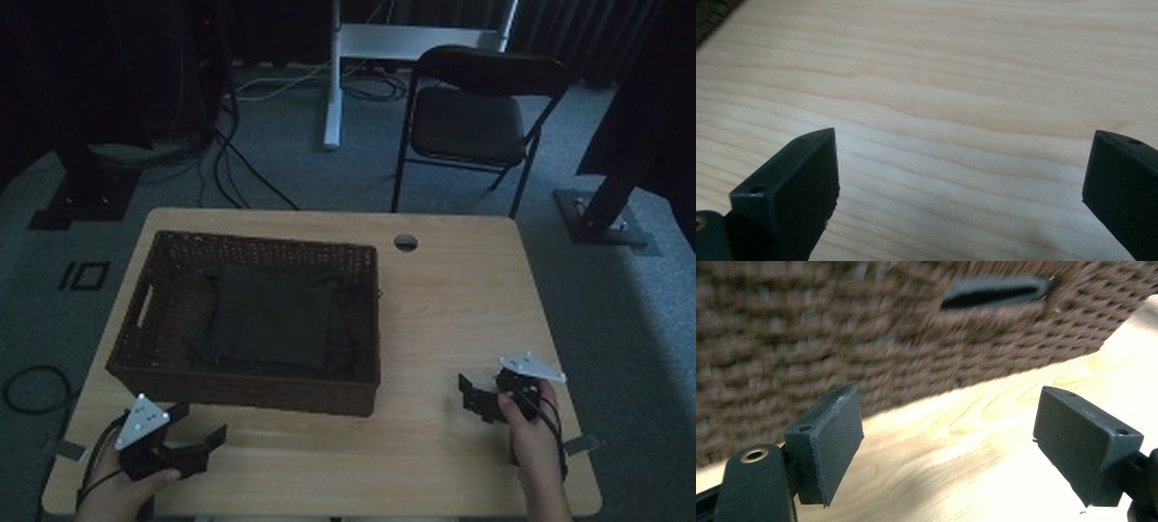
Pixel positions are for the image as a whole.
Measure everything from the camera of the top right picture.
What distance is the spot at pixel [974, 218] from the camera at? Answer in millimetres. From the viewpoint of this photo, the spot at pixel [974, 218] is 122 mm away.
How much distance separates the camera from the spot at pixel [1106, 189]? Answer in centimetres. The spot at pixel [1106, 189] is at a depth of 8.5 cm.
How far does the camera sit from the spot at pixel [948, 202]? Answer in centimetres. In camera coordinates, the spot at pixel [948, 202] has a depth of 12.6 cm.
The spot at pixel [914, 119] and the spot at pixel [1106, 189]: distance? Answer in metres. Measured point to point, the spot at pixel [914, 119] and the spot at pixel [1106, 189] are 0.087 m apart.
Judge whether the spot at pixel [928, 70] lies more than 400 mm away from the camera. No.
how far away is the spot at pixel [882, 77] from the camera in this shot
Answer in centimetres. The camera sees the spot at pixel [882, 77] at a depth of 16.6 cm.
